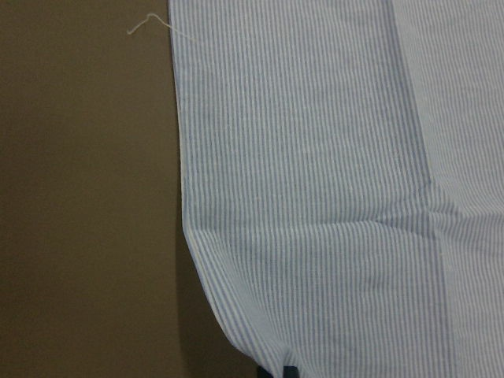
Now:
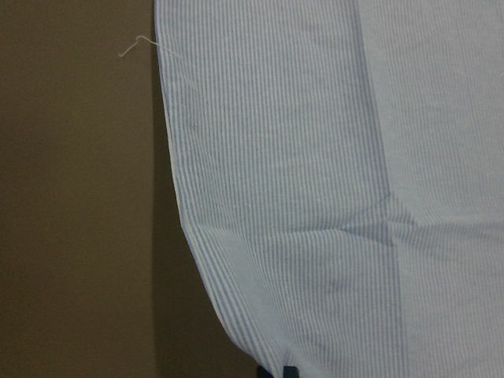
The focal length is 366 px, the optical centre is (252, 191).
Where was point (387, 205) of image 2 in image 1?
[426, 193]
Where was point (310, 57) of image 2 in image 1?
[337, 34]
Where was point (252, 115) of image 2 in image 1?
[275, 97]
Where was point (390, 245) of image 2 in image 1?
[432, 238]
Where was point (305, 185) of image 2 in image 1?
[335, 172]
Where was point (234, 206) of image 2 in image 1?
[258, 196]
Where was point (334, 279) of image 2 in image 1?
[370, 276]
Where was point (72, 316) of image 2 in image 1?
[82, 318]
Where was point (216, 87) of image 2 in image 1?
[236, 67]
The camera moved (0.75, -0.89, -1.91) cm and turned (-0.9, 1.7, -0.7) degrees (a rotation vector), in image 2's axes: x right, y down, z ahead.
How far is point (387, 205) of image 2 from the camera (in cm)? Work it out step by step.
Same point in image 1: (426, 193)
Lens distortion: small
Without the rotation = (426, 193) rotated by (0.9, -1.7, 0.7) degrees = (413, 189)
Disparity in x = 413 - 387 = 26 px
Pixels from centre = 413 - 252 = 161 px
Depth = (focal length * move right - pixels from centre * move ahead) / disparity = (366 * 0.75 - 161 * (-1.91)) / 26 = (274.5 - (-307.51)) / 26 = 582.01 / 26 = 22.4 cm
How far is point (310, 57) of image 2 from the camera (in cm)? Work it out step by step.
Same point in image 1: (337, 34)
Lens distortion: small
Without the rotation = (337, 34) rotated by (0.9, -1.7, 0.7) degrees = (328, 29)
Disparity in y = 29 - 57 = -28 px
Pixels from centre = 29 - 191 = -162 px
Depth = (focal length * move down - pixels from centre * move ahead) / disparity = (366 * (-0.89) - (-162) * (-1.91)) / (-28) = (-325.74 - 309.42) / (-28) = -635.16 / (-28) = 22.7 cm
